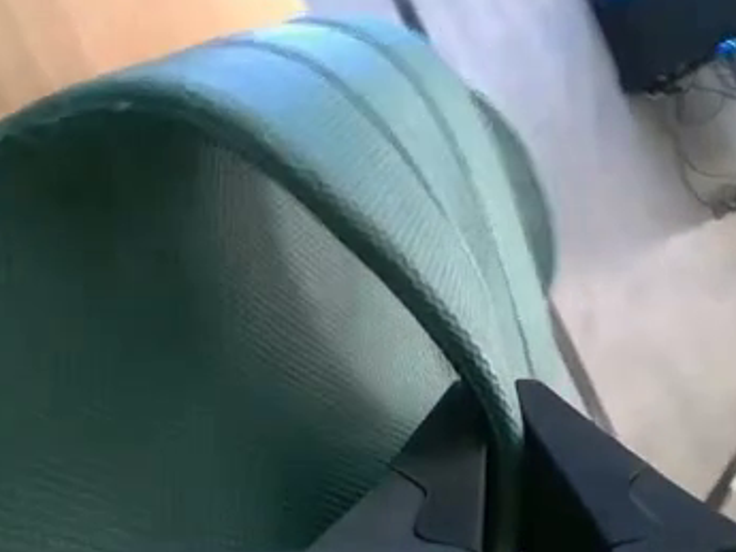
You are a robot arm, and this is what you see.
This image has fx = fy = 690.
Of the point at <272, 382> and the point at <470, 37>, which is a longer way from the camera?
The point at <470, 37>.
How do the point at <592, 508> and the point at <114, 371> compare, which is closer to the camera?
The point at <592, 508>.
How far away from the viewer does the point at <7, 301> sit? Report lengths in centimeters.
Approx. 12.9 cm.
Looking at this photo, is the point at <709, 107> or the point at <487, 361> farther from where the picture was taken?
The point at <709, 107>.
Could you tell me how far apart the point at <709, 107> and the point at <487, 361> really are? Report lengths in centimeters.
Approx. 334.1 cm.
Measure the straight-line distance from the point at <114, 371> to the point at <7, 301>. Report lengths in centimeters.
Approx. 2.2 cm.
